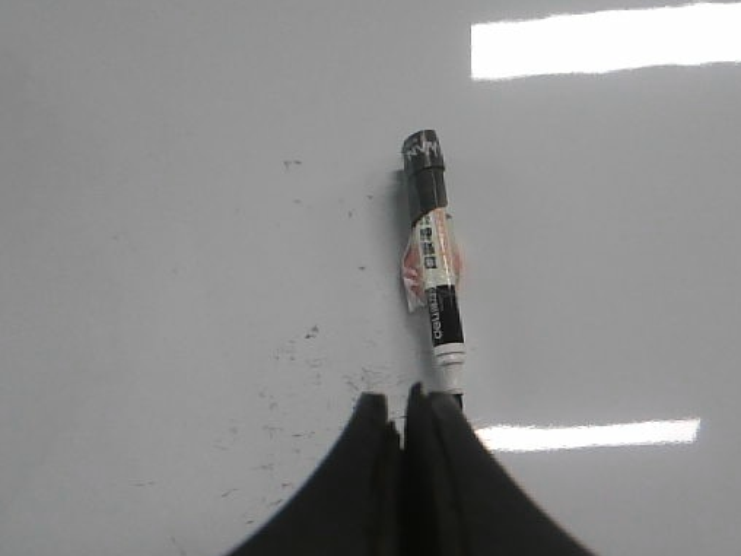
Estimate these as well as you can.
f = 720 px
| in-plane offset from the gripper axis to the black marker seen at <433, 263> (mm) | right by 15, down by 37 |
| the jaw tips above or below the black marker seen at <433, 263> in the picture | below |
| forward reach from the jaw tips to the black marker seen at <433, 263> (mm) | 222 |
